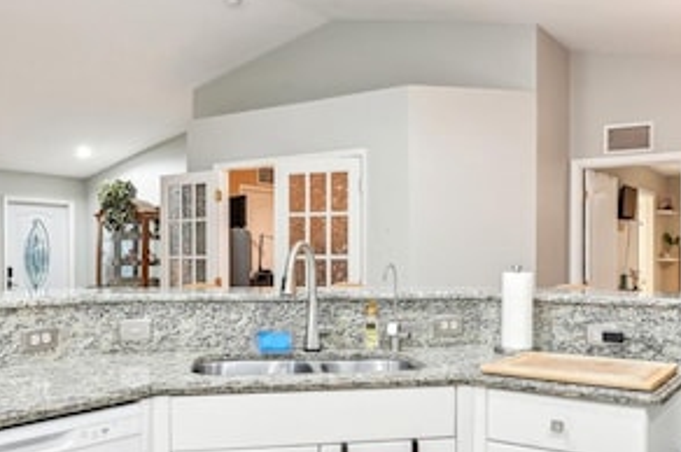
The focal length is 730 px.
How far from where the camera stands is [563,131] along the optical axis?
17.7 feet

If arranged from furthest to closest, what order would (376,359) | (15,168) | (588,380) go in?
(15,168) → (376,359) → (588,380)

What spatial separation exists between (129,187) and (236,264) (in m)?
3.05

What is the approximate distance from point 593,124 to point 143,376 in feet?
14.2

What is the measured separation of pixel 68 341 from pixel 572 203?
404 centimetres

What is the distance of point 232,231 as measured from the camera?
20.0 feet

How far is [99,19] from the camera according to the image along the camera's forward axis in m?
5.29

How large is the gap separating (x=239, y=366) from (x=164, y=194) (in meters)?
4.18

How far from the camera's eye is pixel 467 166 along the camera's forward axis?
4.84 metres

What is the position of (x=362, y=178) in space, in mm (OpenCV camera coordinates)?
(161, -324, 5076)

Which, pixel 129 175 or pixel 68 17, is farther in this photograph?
pixel 129 175

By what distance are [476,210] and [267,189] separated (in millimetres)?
2148

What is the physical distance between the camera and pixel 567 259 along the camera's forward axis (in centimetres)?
536

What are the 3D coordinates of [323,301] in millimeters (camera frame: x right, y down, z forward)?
(-62, 287, 2737)

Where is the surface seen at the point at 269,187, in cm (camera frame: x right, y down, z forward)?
(-59, -32, 620)

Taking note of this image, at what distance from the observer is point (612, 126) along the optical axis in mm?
5403

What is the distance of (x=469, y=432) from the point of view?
214 centimetres

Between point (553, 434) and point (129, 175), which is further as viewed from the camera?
point (129, 175)

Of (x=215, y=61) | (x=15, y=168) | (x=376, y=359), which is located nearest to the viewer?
(x=376, y=359)

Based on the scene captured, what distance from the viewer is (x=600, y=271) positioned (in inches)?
215

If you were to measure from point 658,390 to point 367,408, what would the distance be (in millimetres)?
804

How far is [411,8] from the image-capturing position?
4902mm

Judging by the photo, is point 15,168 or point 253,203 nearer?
point 253,203
